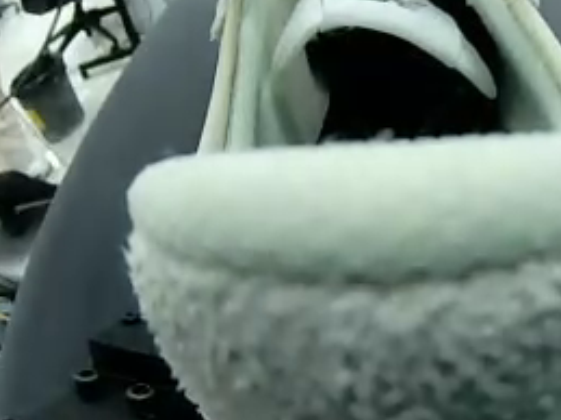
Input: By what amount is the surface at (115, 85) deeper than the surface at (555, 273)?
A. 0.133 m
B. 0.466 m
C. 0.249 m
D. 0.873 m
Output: C. 0.249 m
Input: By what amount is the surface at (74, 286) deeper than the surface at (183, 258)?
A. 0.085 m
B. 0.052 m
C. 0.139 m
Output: C. 0.139 m
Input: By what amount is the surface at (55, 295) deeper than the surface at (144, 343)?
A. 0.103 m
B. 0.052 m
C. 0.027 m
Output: A. 0.103 m
